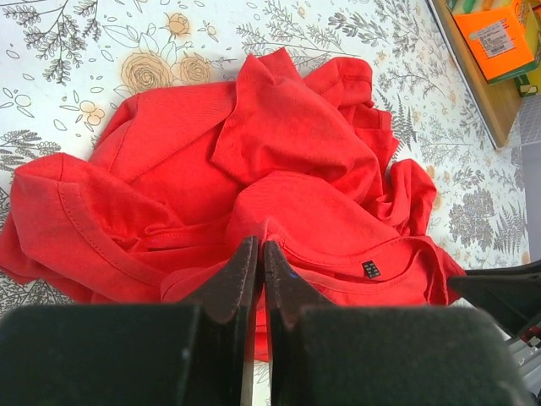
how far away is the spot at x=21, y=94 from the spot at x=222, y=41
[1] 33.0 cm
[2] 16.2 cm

2

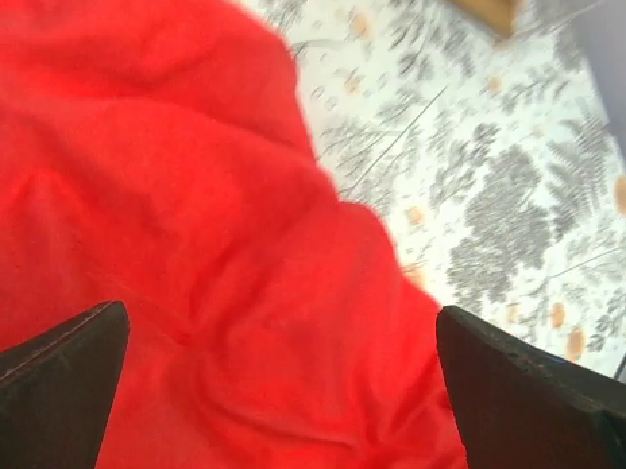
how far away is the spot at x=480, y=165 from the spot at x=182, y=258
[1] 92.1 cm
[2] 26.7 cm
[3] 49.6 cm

2

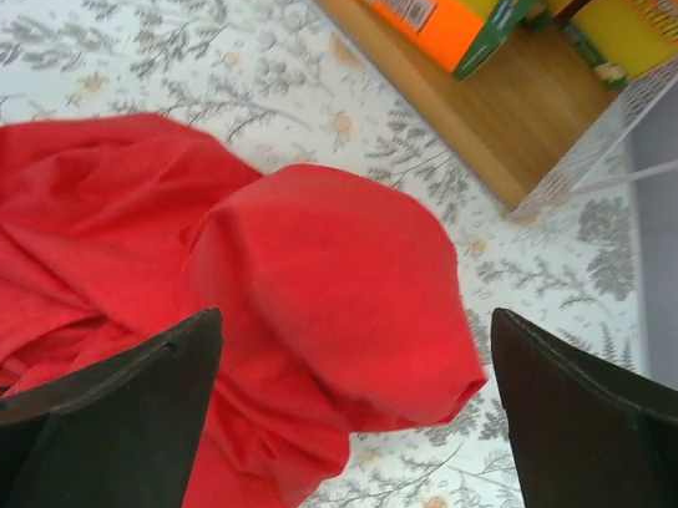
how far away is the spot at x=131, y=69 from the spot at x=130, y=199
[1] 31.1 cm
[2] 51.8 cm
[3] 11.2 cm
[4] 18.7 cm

3

